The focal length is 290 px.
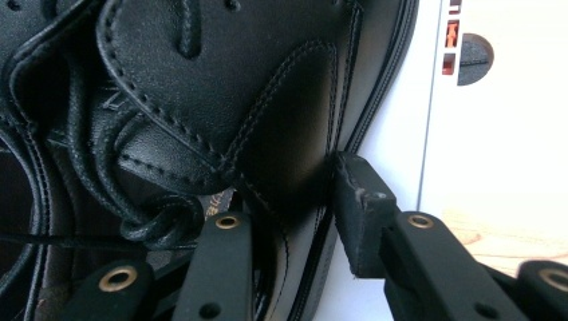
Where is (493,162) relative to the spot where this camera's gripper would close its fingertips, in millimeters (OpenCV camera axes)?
(183, -4, 151)

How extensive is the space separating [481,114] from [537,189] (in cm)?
7.9

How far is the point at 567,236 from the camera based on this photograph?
9.58 inches

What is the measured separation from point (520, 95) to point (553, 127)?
0.122ft

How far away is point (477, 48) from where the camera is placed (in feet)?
0.878

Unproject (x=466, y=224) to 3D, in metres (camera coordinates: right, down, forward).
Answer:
(0.172, 0.060, 0.271)

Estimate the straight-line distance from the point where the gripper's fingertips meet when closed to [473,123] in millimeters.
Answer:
234

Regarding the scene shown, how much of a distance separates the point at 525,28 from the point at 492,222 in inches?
6.86

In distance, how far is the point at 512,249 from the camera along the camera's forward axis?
258 millimetres

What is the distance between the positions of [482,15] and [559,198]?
0.573 feet

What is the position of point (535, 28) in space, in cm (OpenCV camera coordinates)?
(21.8, -11.4, 25.1)

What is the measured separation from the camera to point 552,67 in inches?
9.74

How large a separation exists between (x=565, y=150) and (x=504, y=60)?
0.092 metres

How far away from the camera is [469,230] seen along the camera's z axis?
27.1 centimetres

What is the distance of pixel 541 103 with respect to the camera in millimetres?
250

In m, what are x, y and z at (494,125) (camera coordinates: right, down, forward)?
(0.193, -0.032, 0.263)

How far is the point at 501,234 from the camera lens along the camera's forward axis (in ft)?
0.856

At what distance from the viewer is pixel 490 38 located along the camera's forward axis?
10.37 inches

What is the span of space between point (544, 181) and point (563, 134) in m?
0.042

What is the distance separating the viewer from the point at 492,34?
0.863ft
